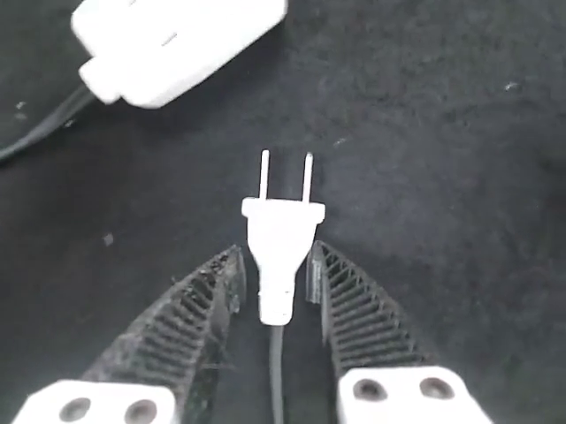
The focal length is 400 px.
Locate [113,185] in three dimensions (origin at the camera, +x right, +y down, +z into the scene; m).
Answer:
(-0.051, -0.007, 0.126)

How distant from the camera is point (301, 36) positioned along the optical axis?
0.118 m

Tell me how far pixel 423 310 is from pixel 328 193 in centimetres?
5.0

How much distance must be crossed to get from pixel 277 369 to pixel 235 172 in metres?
0.067

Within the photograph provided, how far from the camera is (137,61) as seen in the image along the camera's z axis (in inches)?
4.03

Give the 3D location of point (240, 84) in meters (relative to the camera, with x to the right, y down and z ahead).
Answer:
(-0.011, -0.036, 0.120)

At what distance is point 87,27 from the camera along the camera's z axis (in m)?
0.102

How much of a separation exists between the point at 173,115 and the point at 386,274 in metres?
0.084

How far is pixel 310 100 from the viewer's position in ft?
0.396

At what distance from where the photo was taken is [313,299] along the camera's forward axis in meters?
0.120

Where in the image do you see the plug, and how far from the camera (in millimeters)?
[281,225], 114 millimeters

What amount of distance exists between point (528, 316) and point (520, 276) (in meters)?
0.014

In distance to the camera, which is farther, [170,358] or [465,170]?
[465,170]

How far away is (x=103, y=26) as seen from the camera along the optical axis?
0.102m

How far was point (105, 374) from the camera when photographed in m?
0.079

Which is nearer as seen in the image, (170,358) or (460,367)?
(170,358)

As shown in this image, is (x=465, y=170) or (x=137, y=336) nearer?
(x=137, y=336)

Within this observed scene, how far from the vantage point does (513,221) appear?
4.98 inches
